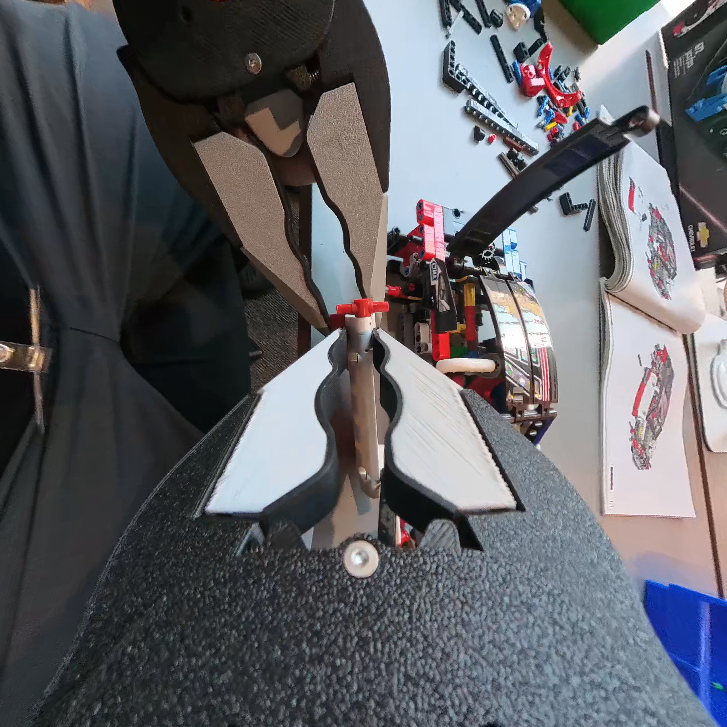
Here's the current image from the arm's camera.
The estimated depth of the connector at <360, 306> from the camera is 0.14 meters.
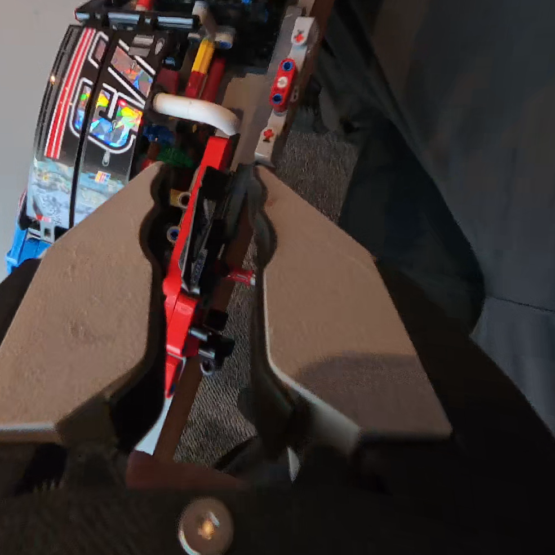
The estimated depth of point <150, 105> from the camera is 0.15 meters.
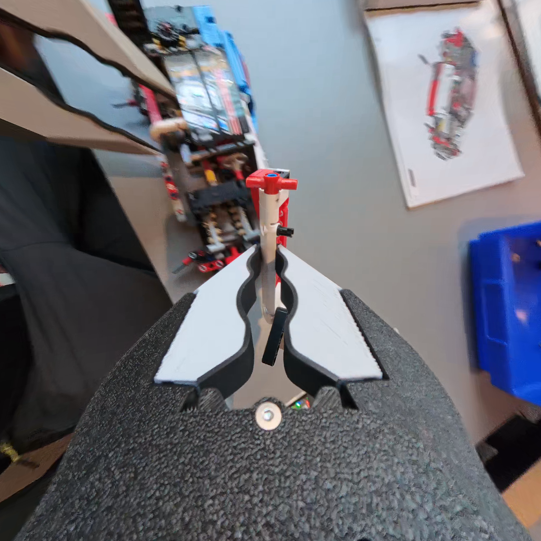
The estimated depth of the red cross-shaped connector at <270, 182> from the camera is 0.12 meters.
